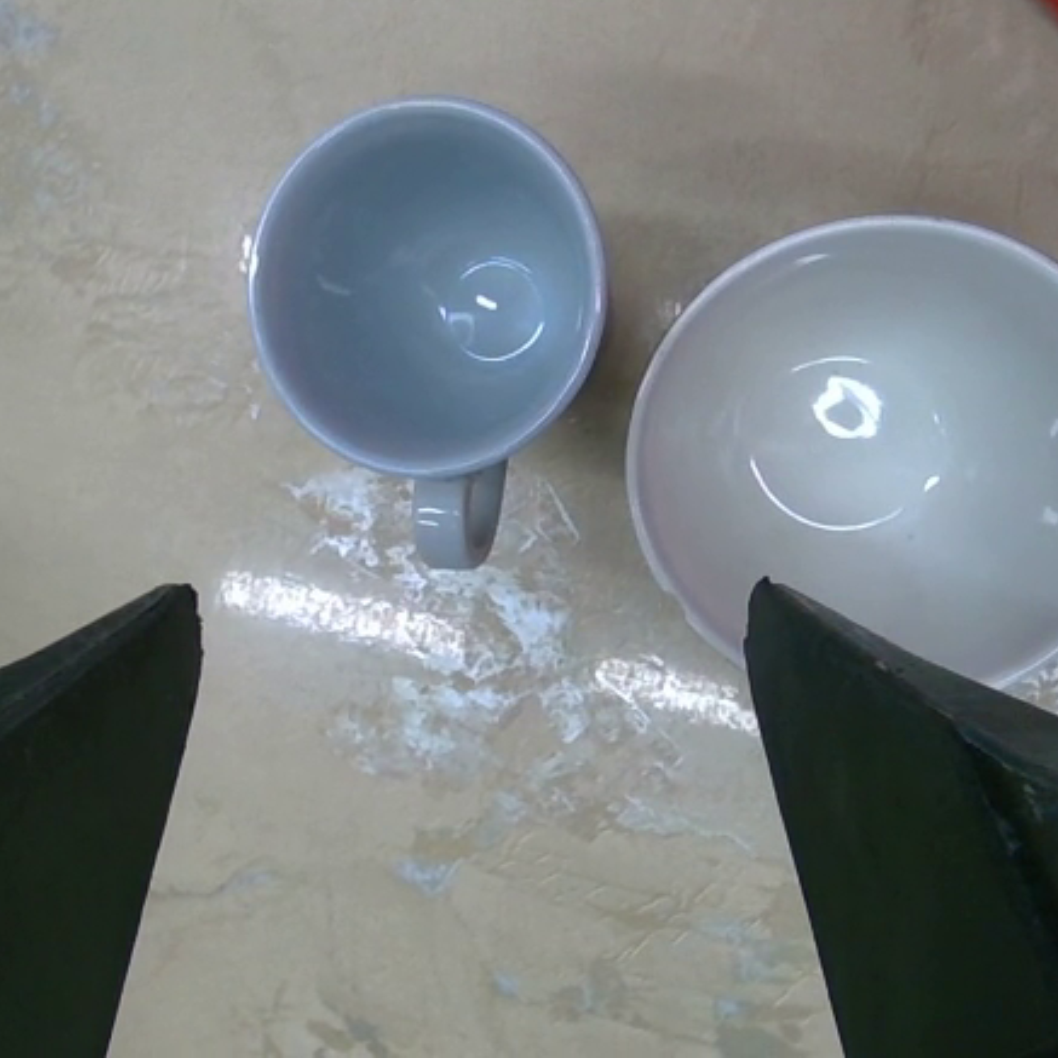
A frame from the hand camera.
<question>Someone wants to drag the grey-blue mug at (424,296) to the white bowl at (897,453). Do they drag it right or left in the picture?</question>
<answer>right</answer>
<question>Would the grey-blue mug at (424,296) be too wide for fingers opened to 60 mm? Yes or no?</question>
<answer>yes</answer>
